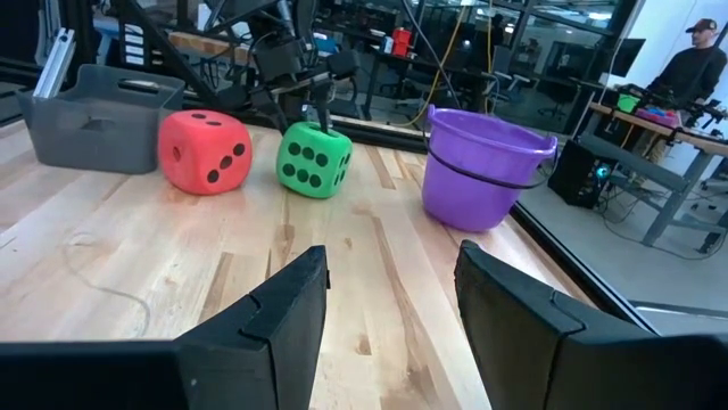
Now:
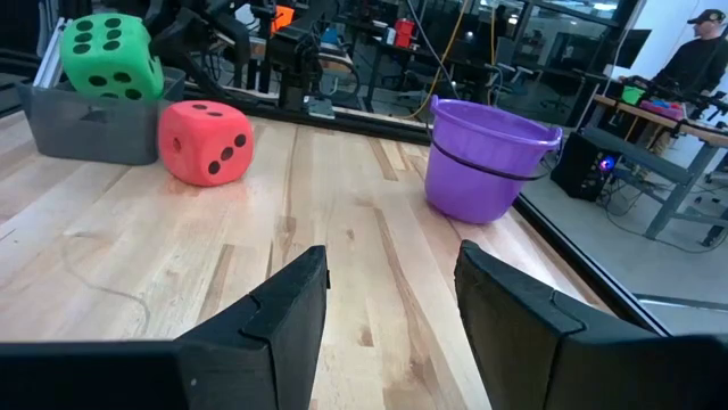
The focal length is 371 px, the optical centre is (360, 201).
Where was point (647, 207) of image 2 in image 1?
[644, 214]
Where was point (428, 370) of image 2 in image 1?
[425, 379]
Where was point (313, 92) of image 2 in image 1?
[311, 101]
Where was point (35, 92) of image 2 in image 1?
[36, 102]
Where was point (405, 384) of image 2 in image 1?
[402, 392]
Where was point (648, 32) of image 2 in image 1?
[643, 41]
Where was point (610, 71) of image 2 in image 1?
[605, 79]
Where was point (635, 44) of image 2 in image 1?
[629, 53]
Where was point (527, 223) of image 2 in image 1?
[524, 231]
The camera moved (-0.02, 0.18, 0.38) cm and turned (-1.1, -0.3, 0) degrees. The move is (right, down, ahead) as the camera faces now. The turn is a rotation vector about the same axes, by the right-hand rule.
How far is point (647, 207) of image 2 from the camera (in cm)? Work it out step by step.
In image 1: (644, 214)
Lens distortion: small
With the camera's turn undone = (644, 214) rotated by (1.1, 0.3, 0) degrees = (647, 207)
Disparity in x = 647 − 647 = 0 px, too small to triangulate
Estimated depth ≈ 322.2 cm
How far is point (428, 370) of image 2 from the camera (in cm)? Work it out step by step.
In image 1: (425, 379)
Lens distortion: small
With the camera's turn undone = (425, 379) rotated by (1.1, 0.3, 0) degrees = (426, 370)
Disparity in x = 426 − 428 = -2 px, too small to triangulate
Estimated depth ≈ 27.4 cm
